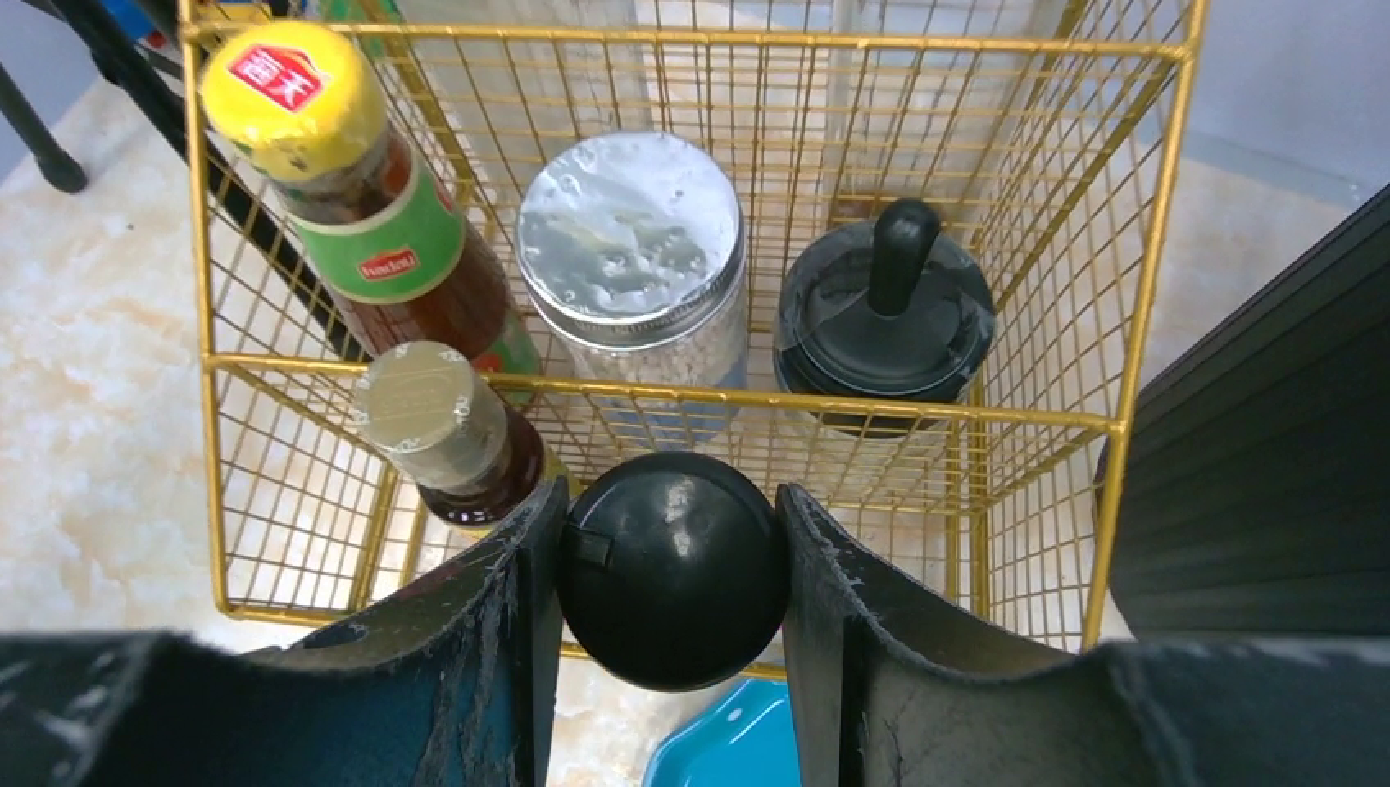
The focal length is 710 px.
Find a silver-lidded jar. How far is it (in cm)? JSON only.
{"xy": [630, 222], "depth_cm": 17.3}
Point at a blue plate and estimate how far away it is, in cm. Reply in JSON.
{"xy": [731, 750], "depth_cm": 29.1}
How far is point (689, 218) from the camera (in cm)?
17.2
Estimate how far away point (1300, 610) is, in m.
0.201
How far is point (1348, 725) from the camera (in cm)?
3.2
